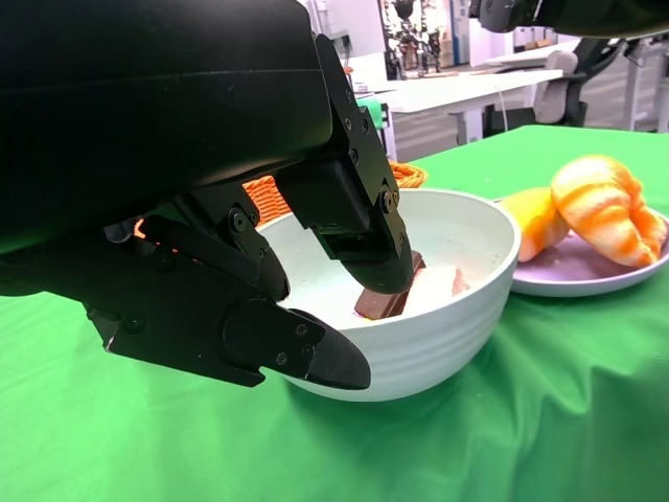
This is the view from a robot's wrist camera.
The surface at (481, 416) is at a depth of 10 inches.
The surface at (571, 404) has a depth from the camera of 10 inches.
In this image, the depth of the surface at (560, 106) is roughly 66 inches.
The distance from the camera to the surface at (599, 385) is 10 inches.
